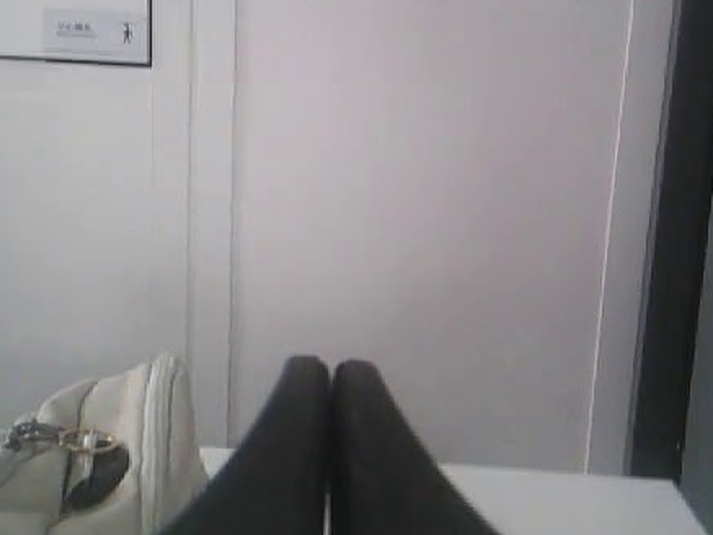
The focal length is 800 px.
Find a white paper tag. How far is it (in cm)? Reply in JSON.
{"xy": [88, 35], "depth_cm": 111.5}
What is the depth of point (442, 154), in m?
1.087
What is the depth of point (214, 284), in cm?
115.0
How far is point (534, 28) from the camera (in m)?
1.052
